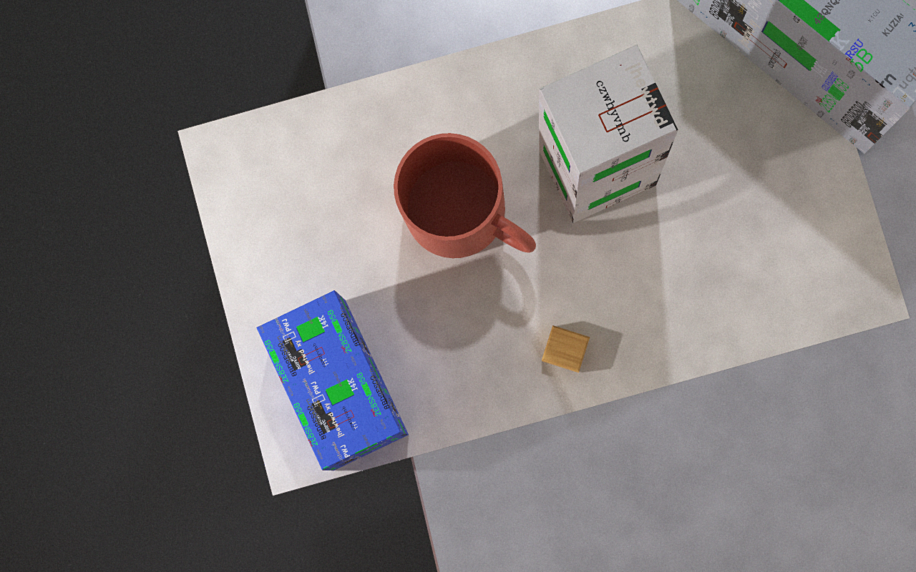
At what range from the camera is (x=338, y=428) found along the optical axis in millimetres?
1304

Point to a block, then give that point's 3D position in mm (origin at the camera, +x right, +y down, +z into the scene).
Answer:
[565,349], at (87, 51, 1364)

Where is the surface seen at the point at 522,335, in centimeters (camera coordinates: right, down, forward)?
(5.2, 4.1, 138.2)

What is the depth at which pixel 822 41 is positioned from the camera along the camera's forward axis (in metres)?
1.231

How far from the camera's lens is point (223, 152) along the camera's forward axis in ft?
4.629

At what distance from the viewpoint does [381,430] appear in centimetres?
130.2

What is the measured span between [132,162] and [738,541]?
1.282 meters

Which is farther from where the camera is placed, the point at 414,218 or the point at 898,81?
the point at 414,218

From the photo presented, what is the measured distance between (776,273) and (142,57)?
1273mm

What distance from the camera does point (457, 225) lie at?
54.74 inches

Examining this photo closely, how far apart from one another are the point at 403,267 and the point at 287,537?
99.7 centimetres

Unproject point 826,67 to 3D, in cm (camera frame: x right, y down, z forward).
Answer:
(27.7, -16.4, 127.2)

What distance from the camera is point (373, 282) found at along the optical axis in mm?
1393

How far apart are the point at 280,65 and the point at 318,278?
3.407 feet

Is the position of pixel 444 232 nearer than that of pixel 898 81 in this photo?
No

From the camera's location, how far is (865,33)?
1.222m

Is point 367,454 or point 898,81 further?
point 367,454

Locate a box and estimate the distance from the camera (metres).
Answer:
(332, 381), 1.308 metres

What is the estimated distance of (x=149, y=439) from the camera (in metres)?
2.328
